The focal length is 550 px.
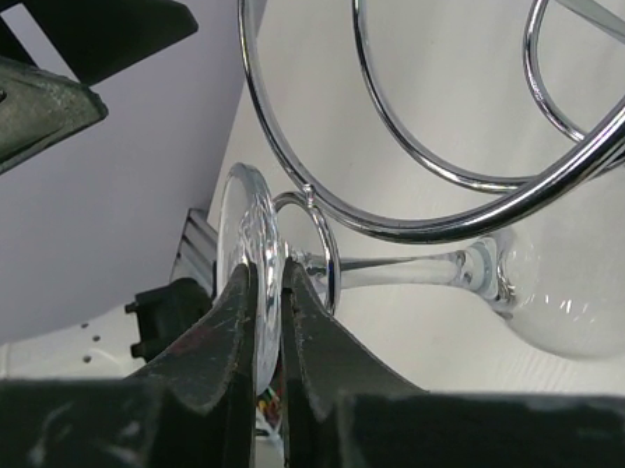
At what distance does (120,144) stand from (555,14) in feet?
1.85

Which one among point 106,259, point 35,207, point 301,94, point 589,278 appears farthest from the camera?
point 106,259

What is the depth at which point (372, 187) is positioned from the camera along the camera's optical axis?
19.26 inches

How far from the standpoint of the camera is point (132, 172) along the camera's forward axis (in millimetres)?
753

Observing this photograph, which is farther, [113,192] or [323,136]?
[113,192]

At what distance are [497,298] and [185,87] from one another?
1.766 feet

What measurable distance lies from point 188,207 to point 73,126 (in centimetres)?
64.1

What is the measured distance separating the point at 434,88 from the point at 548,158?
12.3 cm

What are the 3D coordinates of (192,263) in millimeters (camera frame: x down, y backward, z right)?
(42, -791, -174)

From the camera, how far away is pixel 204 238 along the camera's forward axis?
0.76 metres

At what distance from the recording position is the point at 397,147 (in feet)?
1.54

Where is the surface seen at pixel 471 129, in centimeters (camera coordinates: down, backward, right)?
(-7.8, -40.5, 11.7)

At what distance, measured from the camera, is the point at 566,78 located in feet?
1.14

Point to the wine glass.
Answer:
(569, 303)

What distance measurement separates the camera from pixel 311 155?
1.882ft

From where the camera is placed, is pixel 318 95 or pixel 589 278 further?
pixel 318 95

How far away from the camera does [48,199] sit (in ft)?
2.33

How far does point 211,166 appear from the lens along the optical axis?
0.81 meters
